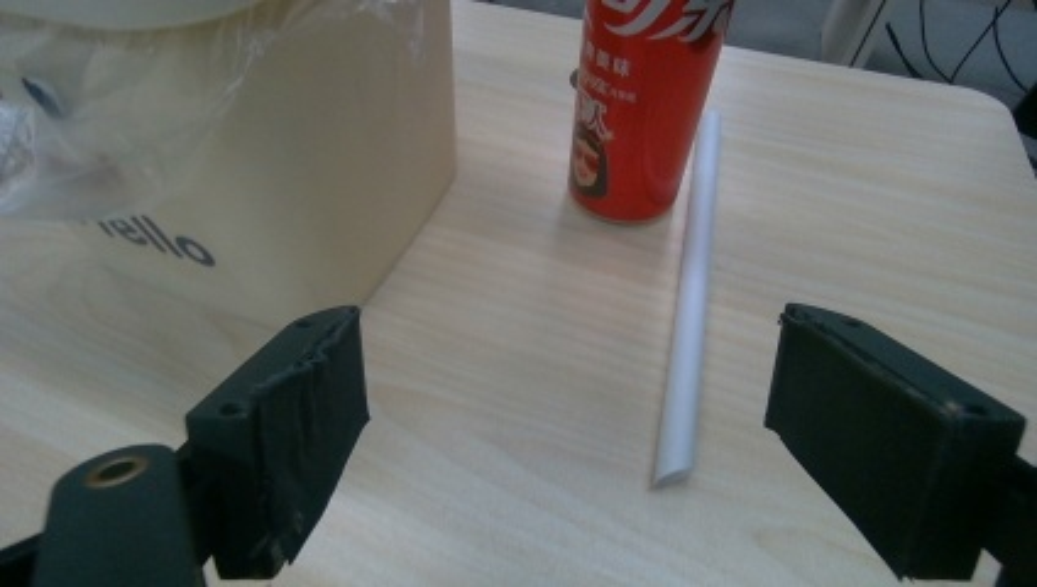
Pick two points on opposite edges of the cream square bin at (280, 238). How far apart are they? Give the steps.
Real size ~ 15.8 cm
Edge pixels: (184, 293), (452, 46)
Apparent size = sqrt((452 - 184)**2 + (293 - 46)**2) = 364 px
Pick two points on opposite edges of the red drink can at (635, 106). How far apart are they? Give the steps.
Real size ~ 5.2 cm
Edge pixels: (578, 100), (699, 114)
Apparent size = sqrt((699 - 578)**2 + (114 - 100)**2) = 122 px
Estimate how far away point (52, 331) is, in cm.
22.6
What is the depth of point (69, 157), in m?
0.150
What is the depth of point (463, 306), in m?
0.235
